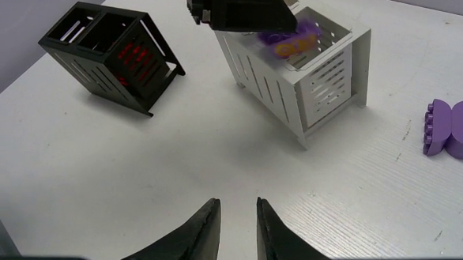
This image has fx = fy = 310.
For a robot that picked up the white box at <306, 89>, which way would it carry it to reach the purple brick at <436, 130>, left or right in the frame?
Right
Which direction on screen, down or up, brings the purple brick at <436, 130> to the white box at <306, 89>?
Up
